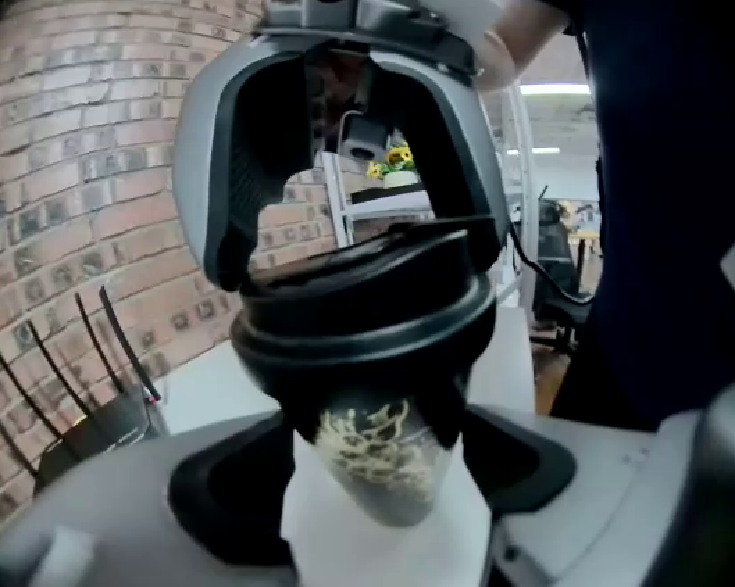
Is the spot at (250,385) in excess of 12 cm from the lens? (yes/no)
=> yes
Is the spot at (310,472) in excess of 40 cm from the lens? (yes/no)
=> no
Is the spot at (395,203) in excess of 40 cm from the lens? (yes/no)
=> yes
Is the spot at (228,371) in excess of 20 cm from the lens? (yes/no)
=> yes
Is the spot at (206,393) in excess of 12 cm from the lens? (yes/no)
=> yes
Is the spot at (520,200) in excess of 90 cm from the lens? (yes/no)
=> no
